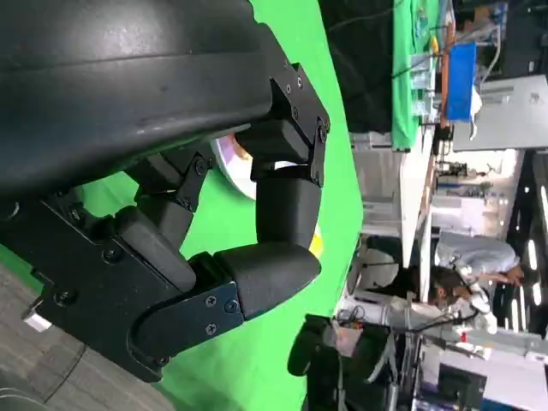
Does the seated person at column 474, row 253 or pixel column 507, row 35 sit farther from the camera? The seated person at column 474, row 253.
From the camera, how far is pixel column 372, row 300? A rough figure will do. Approximately 3.8 m.
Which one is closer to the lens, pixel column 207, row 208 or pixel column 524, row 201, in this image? Pixel column 207, row 208.
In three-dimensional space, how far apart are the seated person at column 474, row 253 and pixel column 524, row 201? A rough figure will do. Approximately 1.7 m.
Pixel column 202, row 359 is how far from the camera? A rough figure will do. Approximately 0.4 m.
